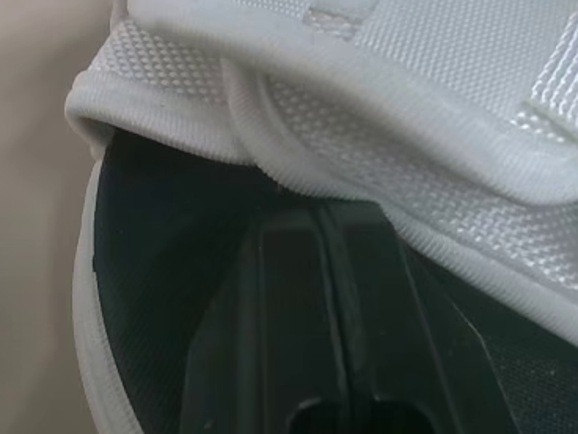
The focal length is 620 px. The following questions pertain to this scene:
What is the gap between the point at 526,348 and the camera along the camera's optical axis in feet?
0.29

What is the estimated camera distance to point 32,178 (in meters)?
0.11

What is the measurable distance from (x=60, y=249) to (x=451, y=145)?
6.6cm

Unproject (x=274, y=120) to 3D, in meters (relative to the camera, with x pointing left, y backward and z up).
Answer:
(0.002, -0.082, 0.013)

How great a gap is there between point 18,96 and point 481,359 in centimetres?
10.3

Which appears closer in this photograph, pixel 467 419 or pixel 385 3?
pixel 467 419

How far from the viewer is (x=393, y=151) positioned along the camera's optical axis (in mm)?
82

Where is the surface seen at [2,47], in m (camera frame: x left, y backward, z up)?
(0.063, -0.131, 0.037)

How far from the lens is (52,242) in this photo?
0.340 ft

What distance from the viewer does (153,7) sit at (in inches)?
3.28

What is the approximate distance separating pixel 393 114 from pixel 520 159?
0.02 meters

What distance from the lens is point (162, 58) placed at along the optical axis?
0.301 ft

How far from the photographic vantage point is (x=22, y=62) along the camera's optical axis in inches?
5.10

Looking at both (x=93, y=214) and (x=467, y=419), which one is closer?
(x=467, y=419)

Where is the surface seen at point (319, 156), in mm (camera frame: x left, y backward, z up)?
(-4, -82, 8)

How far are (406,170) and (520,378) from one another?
3.2 cm

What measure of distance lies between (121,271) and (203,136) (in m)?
0.02

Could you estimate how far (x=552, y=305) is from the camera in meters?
0.09

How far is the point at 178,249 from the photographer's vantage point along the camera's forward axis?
86mm
